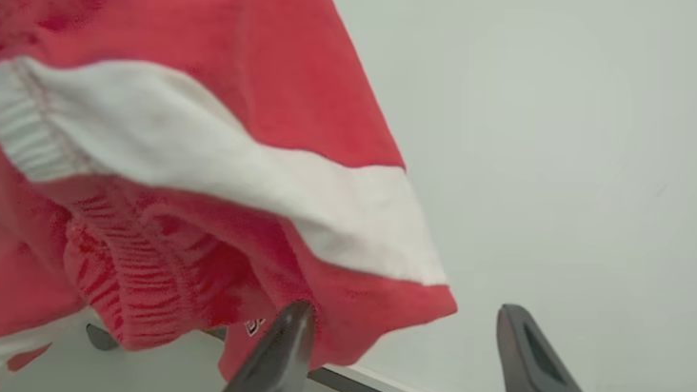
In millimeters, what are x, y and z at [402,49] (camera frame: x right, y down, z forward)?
(72, -188, 650)

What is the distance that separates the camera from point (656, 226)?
0.521 meters

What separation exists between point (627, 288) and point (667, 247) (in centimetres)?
7.1

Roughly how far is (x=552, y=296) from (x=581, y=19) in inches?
13.40

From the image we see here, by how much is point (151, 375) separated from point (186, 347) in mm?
93

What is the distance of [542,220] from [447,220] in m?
0.133

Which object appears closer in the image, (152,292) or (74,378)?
(152,292)

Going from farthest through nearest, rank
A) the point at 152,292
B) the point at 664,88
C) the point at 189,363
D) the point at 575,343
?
the point at 189,363, the point at 575,343, the point at 664,88, the point at 152,292

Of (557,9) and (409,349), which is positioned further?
(409,349)

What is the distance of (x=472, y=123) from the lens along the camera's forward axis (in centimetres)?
61.8

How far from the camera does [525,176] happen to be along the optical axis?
594 millimetres

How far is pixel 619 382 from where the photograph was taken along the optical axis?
56.9cm

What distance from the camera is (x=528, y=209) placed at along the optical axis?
598 millimetres

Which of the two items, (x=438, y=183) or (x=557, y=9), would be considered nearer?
(x=557, y=9)

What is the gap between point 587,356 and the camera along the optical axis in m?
0.587

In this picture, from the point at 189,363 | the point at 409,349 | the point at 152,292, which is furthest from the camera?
the point at 189,363

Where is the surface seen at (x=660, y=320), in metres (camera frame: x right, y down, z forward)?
(0.399, 0.153, 0.531)

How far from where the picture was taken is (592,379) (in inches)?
23.12

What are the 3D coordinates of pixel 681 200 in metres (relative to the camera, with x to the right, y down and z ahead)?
(0.388, 0.000, 0.504)

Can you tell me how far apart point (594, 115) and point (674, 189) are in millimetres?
128

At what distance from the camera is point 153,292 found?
0.128 m

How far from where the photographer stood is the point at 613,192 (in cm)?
54.1

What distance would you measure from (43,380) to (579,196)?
0.913m
